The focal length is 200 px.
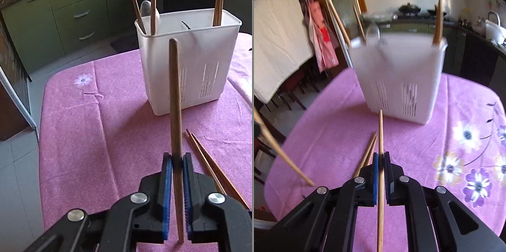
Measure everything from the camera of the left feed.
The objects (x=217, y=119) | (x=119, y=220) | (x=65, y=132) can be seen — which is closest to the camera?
(x=119, y=220)

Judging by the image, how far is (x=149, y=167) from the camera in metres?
0.291

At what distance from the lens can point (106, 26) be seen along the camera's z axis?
1680 mm

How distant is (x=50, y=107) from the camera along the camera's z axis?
1.325ft

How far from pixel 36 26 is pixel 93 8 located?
510 mm

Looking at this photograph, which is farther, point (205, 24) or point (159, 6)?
point (159, 6)

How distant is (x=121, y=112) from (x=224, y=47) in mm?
206

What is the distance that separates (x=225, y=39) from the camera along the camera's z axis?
23.0 cm

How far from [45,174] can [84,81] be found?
218 mm

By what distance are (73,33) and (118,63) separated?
4.559 ft

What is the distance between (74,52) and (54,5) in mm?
498

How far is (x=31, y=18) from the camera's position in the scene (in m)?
1.311

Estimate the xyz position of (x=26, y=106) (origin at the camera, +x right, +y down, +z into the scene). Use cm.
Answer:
(-74.0, -12.4, 134.1)

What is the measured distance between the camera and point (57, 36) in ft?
5.061

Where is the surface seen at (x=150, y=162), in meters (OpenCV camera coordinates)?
(0.035, 0.054, 0.295)

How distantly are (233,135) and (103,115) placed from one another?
0.227m

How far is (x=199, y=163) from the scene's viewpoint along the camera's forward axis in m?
0.277

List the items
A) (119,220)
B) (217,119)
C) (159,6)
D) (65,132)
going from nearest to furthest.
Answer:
(119,220) → (217,119) → (65,132) → (159,6)

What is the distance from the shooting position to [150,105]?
0.360 m

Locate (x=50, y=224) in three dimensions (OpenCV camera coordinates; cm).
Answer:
(-12.0, 14.5, 26.1)

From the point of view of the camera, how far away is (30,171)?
116.1cm

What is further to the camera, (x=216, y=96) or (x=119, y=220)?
(x=216, y=96)

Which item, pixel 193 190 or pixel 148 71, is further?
pixel 148 71
